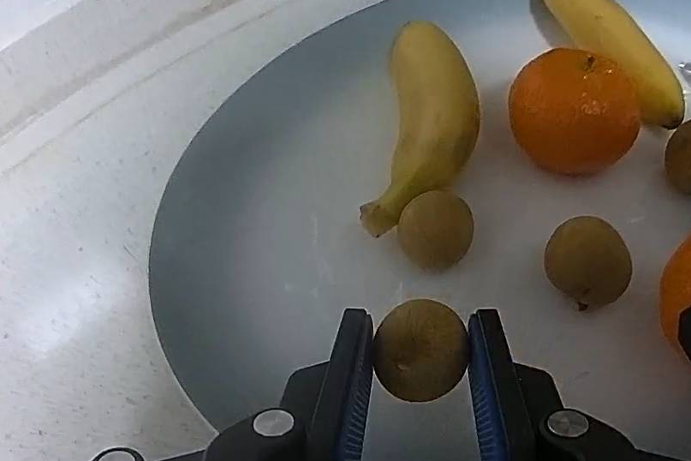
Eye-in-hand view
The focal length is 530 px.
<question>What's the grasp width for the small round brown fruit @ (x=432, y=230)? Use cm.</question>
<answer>roughly 2.4 cm</answer>
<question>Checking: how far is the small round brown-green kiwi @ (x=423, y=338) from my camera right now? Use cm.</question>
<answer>roughly 11.2 cm</answer>
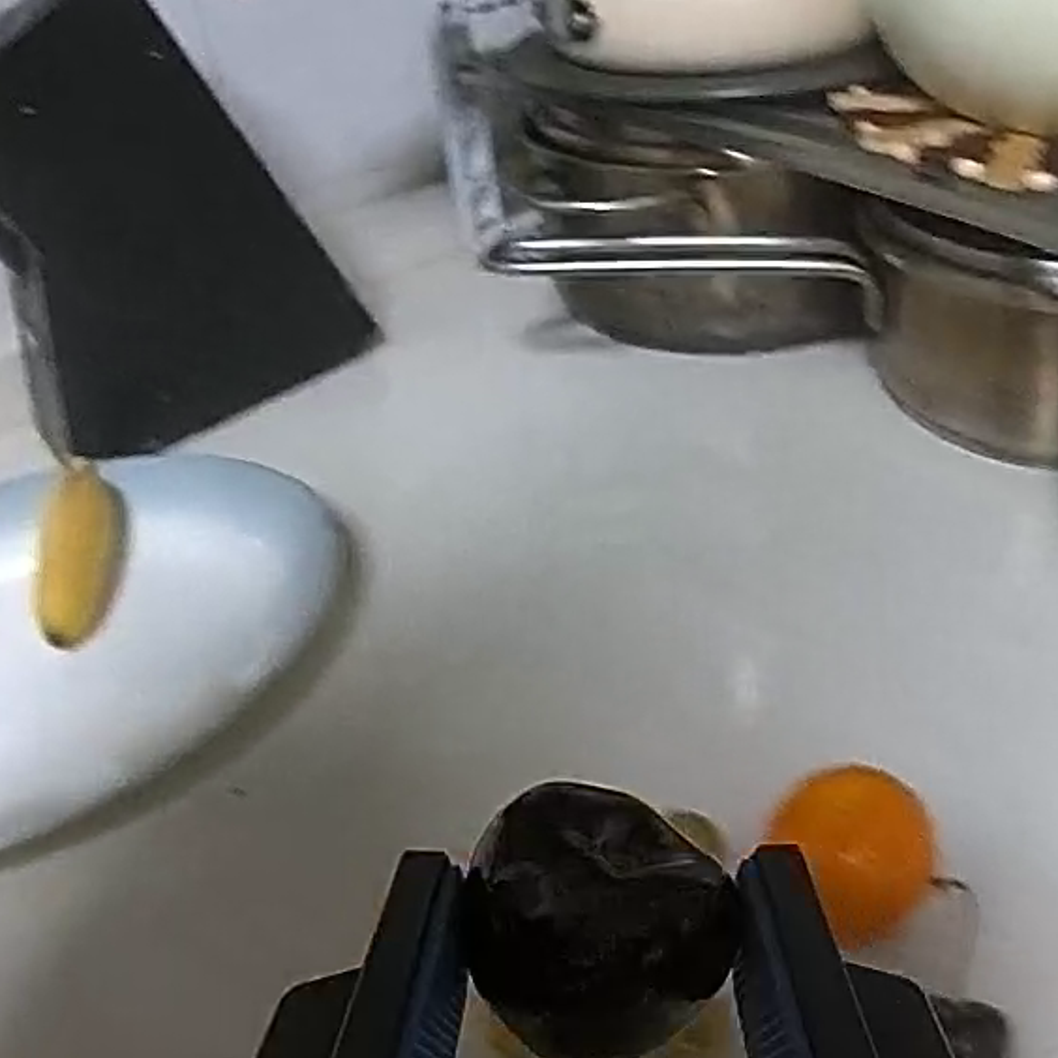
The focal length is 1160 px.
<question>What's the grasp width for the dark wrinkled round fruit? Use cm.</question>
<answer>roughly 2.9 cm</answer>
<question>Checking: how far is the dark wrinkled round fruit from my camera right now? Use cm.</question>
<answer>roughly 11.1 cm</answer>
